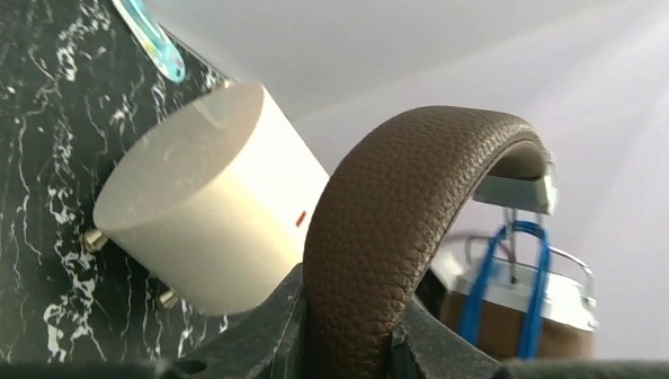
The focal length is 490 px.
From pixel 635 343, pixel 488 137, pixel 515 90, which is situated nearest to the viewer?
pixel 488 137

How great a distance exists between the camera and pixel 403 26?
957mm

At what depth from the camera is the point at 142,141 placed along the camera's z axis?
637 millimetres

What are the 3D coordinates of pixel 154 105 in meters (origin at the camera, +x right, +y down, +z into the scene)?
(-0.273, -0.127, 0.758)

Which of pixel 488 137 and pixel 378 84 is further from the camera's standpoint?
pixel 378 84

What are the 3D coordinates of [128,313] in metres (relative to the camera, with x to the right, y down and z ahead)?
(-0.249, 0.150, 0.589)

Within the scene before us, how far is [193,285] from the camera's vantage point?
0.545 m

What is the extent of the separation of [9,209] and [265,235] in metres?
0.258

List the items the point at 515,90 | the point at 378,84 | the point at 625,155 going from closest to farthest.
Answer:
the point at 625,155
the point at 515,90
the point at 378,84

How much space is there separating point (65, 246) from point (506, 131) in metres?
0.550

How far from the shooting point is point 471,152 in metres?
0.109

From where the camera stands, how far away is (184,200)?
1.532ft

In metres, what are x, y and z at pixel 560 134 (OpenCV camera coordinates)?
(0.417, -0.101, 0.887)

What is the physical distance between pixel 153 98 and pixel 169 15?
184mm

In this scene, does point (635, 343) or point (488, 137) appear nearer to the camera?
point (488, 137)

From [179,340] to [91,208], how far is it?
207 millimetres

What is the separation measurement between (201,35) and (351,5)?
281 mm

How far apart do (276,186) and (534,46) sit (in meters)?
0.710

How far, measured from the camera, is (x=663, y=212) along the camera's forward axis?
762 millimetres

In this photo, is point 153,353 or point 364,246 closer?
point 364,246

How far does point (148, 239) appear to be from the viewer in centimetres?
49.5

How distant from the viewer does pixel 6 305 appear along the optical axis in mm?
466

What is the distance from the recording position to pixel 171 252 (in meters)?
0.506
